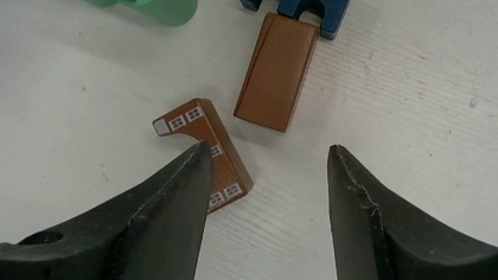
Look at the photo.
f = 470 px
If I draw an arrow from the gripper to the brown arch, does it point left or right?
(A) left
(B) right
A

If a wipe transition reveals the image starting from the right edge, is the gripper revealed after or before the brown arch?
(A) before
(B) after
A

